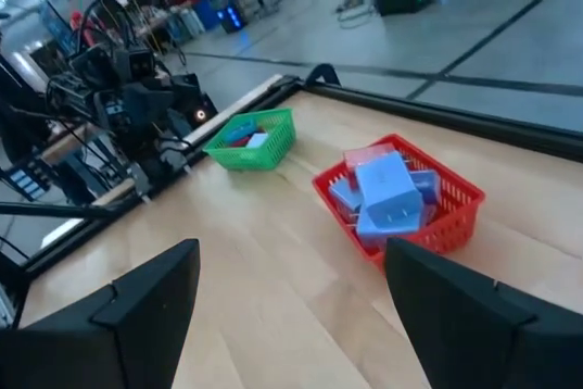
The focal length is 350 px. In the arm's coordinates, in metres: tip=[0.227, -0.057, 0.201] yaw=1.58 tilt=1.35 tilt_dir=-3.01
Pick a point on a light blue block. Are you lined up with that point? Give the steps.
Light blue block: pixel (345, 195)
Where the gripper would land if it went straight down: below the picture
Error right in the picture ≈ 0.000 m
Error up in the picture ≈ 0.238 m
Picture right, in the arm's axes = (cos(yaw), sin(yaw)) = (cos(1.58), sin(1.58)) = (-0.009, 1.000)
Picture up, in the arm's axes = (-sin(yaw), cos(yaw)) = (-1.000, -0.009)
Move = error right × picture right + error up × picture up = 0.000 × (-0.009, 1.000) + 0.238 × (-1.000, -0.009) = (-0.238, -0.002) m
New position = tip + move = (0.227, -0.057) + (-0.238, -0.002) = (-0.011, -0.059) m
Length of the move = √((-0.238)² + (-0.002)²) = 0.238 m
Lined up (within 0.02 m)? 0.238 ≥ 0.02, so no
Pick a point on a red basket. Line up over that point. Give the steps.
Red basket: pixel (444, 235)
Where the gripper would land if it went straight down: below the picture
Error right in the picture ≈ 0.069 m
Error up in the picture ≈ 0.151 m
Picture right, in the arm's axes = (cos(yaw), sin(yaw)) = (cos(1.58), sin(1.58)) = (-0.009, 1.000)
Picture up, in the arm's axes = (-sin(yaw), cos(yaw)) = (-1.000, -0.009)
Move = error right × picture right + error up × picture up = 0.069 × (-0.009, 1.000) + 0.151 × (-1.000, -0.009) = (-0.152, 0.068) m
New position = tip + move = (0.227, -0.057) + (-0.152, 0.068) = (0.075, 0.011) m
Length of the move = √((-0.152)² + 0.068²) = 0.167 m
Already lined up (within 0.02 m)? 0.167 ≥ 0.02, so no
